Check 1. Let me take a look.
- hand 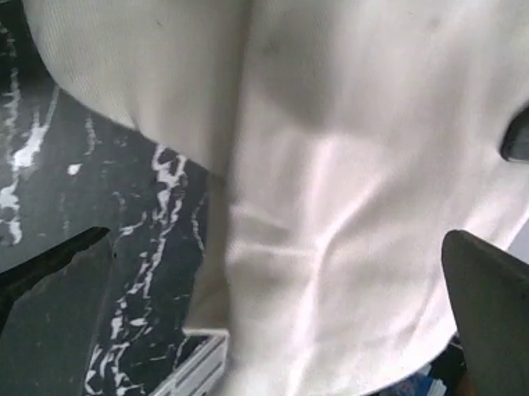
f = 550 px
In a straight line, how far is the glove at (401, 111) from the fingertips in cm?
4.9 cm

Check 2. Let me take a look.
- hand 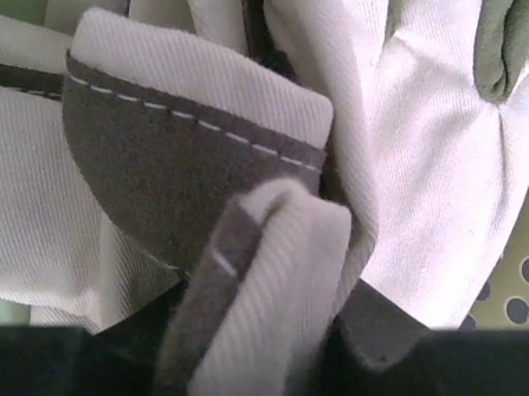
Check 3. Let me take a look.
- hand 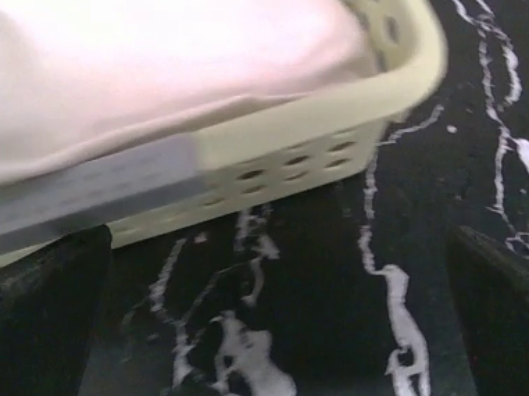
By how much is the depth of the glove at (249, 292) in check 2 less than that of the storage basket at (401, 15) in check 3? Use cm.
7.7 cm

